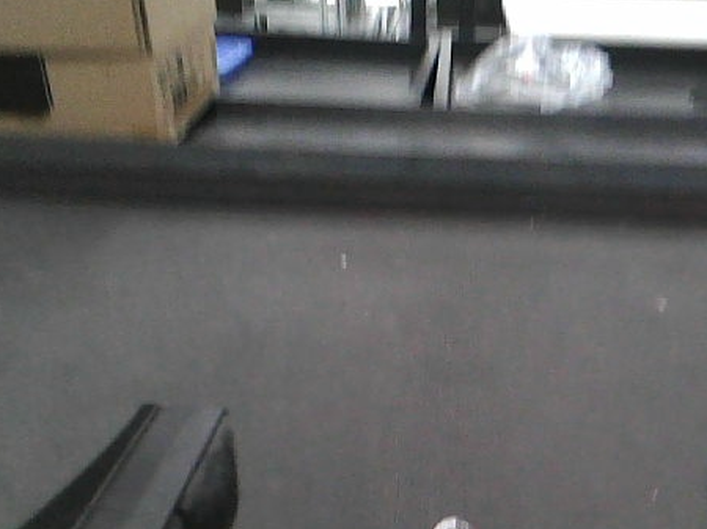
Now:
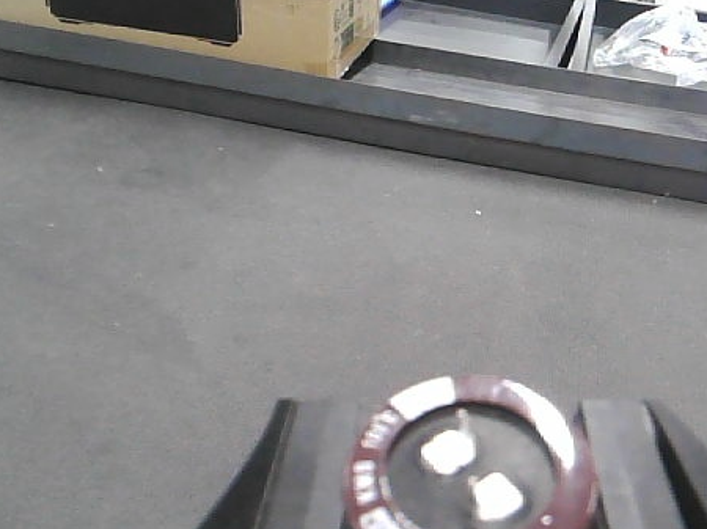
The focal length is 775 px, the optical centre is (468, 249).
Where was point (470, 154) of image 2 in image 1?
[329, 202]
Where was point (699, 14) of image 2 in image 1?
[553, 40]
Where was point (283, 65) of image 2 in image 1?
[107, 133]
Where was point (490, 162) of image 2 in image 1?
[353, 208]
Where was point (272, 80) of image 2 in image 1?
[94, 150]
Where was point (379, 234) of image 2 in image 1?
[231, 302]
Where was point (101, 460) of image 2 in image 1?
out of view
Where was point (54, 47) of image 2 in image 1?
out of view
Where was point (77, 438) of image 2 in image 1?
out of view
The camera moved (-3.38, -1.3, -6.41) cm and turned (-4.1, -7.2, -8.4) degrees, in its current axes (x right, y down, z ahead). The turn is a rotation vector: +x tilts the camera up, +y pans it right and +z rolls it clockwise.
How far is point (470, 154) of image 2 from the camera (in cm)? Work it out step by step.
In image 1: (329, 202)
Lens distortion: small
Without the rotation = (329, 202) rotated by (4.1, 7.2, 8.4) degrees = (439, 135)
Parallax in x = 439 - 470 = -31 px
Pixels from centre = 439 - 468 = -29 px
Depth = (focal length * move right - pixels from centre * move ahead) / parallax = (775 * (-3.38) - (-29) * (-6.41)) / (-31) = (-2619.5 - 185.89) / (-31) = -2805.39 / (-31) = 90.5 cm
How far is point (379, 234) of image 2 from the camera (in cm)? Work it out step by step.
In image 1: (231, 302)
Lens distortion: small
Without the rotation = (231, 302) rotated by (4.1, 7.2, 8.4) degrees = (333, 219)
Parallax in x = 333 - 379 = -46 px
Pixels from centre = 333 - 468 = -135 px
Depth = (focal length * move right - pixels from centre * move ahead) / parallax = (775 * (-3.38) - (-135) * (-6.41)) / (-46) = (-2619.5 - 865.35) / (-46) = -3484.85 / (-46) = 75.8 cm
